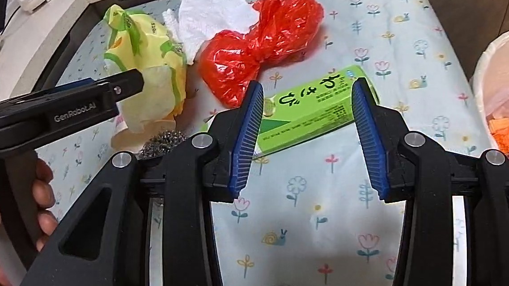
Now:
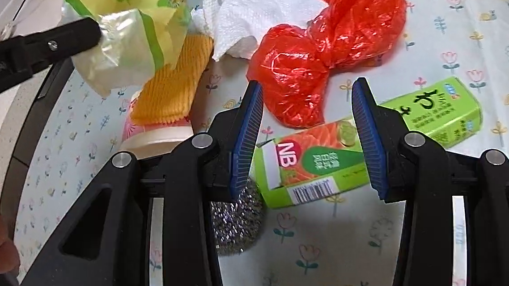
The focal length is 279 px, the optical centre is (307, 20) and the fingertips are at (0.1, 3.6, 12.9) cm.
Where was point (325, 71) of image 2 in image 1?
[256, 64]
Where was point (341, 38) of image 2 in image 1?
[266, 38]
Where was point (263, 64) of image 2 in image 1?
[207, 58]
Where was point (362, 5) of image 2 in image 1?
[282, 12]
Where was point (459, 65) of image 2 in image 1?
[369, 58]
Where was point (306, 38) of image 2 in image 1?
[242, 39]
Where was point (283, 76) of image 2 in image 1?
[222, 66]
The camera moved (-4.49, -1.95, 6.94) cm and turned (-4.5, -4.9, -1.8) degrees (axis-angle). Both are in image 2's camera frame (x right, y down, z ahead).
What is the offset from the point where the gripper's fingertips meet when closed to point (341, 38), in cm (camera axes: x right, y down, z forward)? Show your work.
Match in image 1: (266, 38)
Lens distortion: small
With the camera's turn undone = (266, 38) rotated by (4.5, 4.9, 1.8) degrees = (290, 15)
Disparity in x = 290 - 341 = -51 px
Pixels from centre = 290 - 307 = -17 px
Depth = (focal length * move right - pixels from centre * move ahead) / disparity = (279 * (-4.49) - (-17) * 6.94) / (-51) = (-1252.71 - (-117.98)) / (-51) = -1134.73 / (-51) = 22.2 cm
Right of the camera = (x - centre x) * depth / focal length = (341 - 307) * 22.2 / 279 = 2.7 cm
Down from the camera = (y - centre y) * depth / focal length = (38 - 20) * 22.2 / 279 = 1.4 cm
From the fingertips = (right, down, depth) - fingertips = (2.7, 1.4, 22.2) - (0.1, 3.6, 12.9) = (2.6, -2.2, 9.3) cm
Between the fingers? no
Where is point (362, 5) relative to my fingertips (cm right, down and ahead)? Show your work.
Match in image 1: (282, 12)
Lens distortion: small
With the camera's turn undone = (282, 12) rotated by (4.5, 4.9, 1.8) degrees = (306, -10)
Disparity in x = 306 - 362 = -56 px
Pixels from centre = 306 - 307 = -1 px
Depth = (focal length * move right - pixels from centre * move ahead) / disparity = (279 * (-4.49) - (-1) * 6.94) / (-56) = (-1252.71 - (-6.94)) / (-56) = -1245.77 / (-56) = 22.2 cm
Right of the camera = (x - centre x) * depth / focal length = (362 - 307) * 22.2 / 279 = 4.4 cm
Down from the camera = (y - centre y) * depth / focal length = (5 - 20) * 22.2 / 279 = -1.2 cm
From the fingertips = (right, down, depth) - fingertips = (4.4, -1.2, 22.2) - (0.1, 3.6, 12.9) = (4.3, -4.8, 9.3) cm
Between the fingers? no
